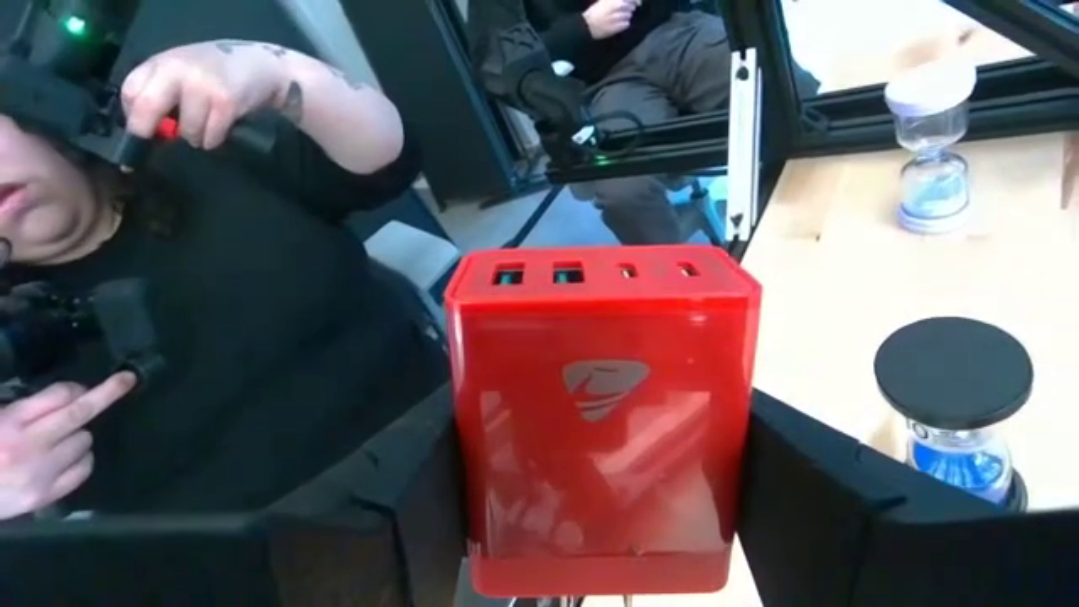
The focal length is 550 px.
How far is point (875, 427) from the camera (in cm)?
28.9
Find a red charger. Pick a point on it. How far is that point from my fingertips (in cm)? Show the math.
Where the fingertips would meet: pixel (602, 396), depth: about 10.9 cm
Red charger: pixel (604, 331), depth: about 7.9 cm
Forward = object depth - fingertip depth = 7.9 - 10.9 = -3.0 cm
Right of the fingertips: about -0.3 cm
Down from the fingertips: about -1.4 cm
Total distance = sqrt(forward^2 + right^2 + down^2) = sqrt((-3.0)^2 + (-0.3)^2 + (-1.4)^2) = 3.3 cm
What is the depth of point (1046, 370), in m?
0.270
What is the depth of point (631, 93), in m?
1.239
